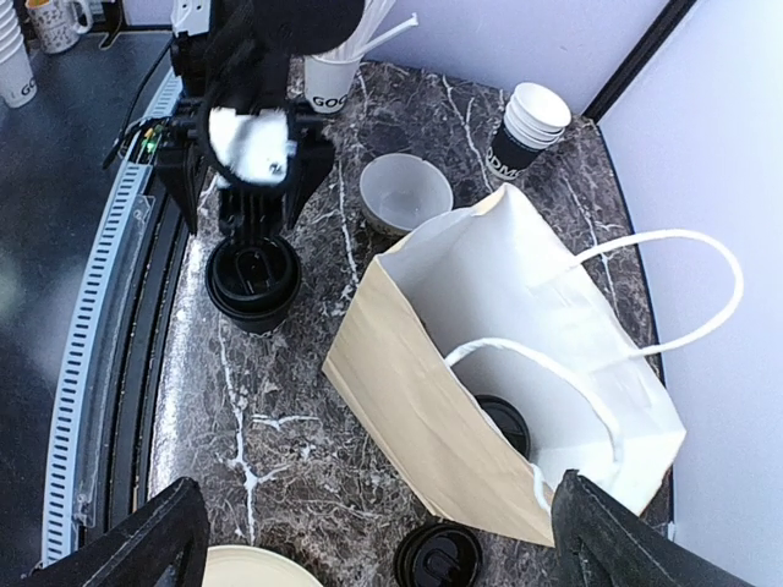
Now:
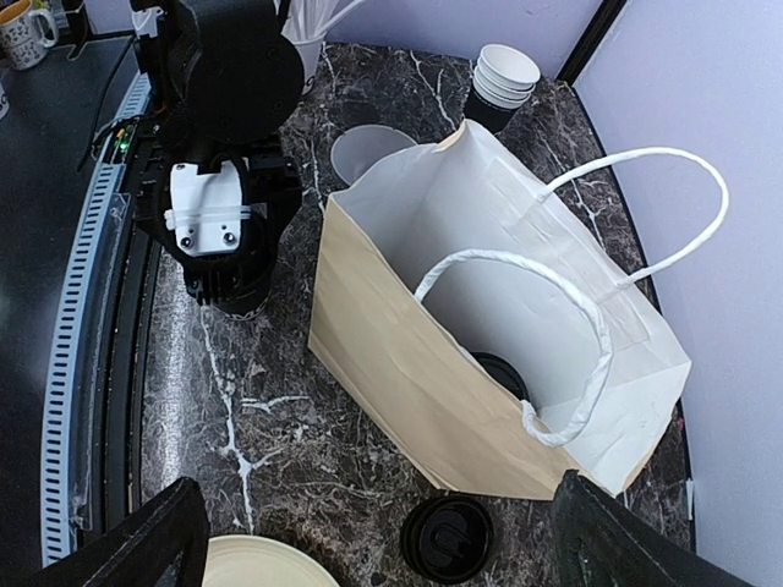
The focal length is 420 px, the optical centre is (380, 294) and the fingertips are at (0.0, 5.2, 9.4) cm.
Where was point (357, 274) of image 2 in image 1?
[391, 329]
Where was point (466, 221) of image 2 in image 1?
[494, 278]
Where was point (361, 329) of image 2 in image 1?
[384, 372]
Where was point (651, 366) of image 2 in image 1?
[649, 429]
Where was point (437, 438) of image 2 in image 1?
[444, 477]
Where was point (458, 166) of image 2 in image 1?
[493, 229]
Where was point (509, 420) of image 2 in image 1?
[517, 476]
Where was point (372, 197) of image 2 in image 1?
[412, 256]
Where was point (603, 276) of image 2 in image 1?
[615, 345]
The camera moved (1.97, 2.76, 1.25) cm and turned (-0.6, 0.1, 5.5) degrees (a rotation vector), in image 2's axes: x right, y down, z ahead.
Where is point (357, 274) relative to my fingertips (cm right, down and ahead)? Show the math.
Same point in image 1: (391, 329)
Lens distortion: small
With the camera's turn undone = (391, 329) rotated by (0.6, -0.1, -5.5) degrees = (393, 323)
Parallax in y = 323 - 274 = 49 px
Pixels from centre = 323 - 294 = 29 px
Depth = (focal length · move down - pixels from centre · move ahead) / parallax = (420 · 2.76 - 29 · 1.25) / 49 = (1159.2 - 36.25) / 49 = 1122.95 / 49 = 22.9 cm
Right of the camera = (x - centre x) · depth / focal length = (357 - 380) · 22.9 / 420 = -1.3 cm
Down from the camera = (y - centre y) · depth / focal length = (274 - 294) · 22.9 / 420 = -1.1 cm
From the fingertips = (right, down, depth) - fingertips = (-1.3, -1.1, 22.9) - (0.0, 5.2, 9.4) = (-1.3, -6.3, 13.5) cm
Between the fingers? no
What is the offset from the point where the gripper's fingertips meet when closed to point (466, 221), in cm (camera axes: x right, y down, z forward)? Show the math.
Same point in image 1: (494, 278)
Lens distortion: small
With the camera's turn undone = (494, 278) rotated by (0.6, -0.1, -5.5) degrees = (491, 263)
Parallax in y = 263 - 221 = 42 px
Pixels from centre = 263 - 294 = -31 px
Depth = (focal length · move down - pixels from centre · move ahead) / parallax = (420 · 2.76 - (-31) · 1.25) / 42 = (1159.2 - (-38.75)) / 42 = 1197.95 / 42 = 28.5 cm
Right of the camera ≈ 6.0 cm
Down from the camera ≈ -5.1 cm
From the fingertips = (right, down, depth) - fingertips = (6.0, -5.1, 28.5) - (0.0, 5.2, 9.4) = (6.0, -10.3, 19.1) cm
Between the fingers? no
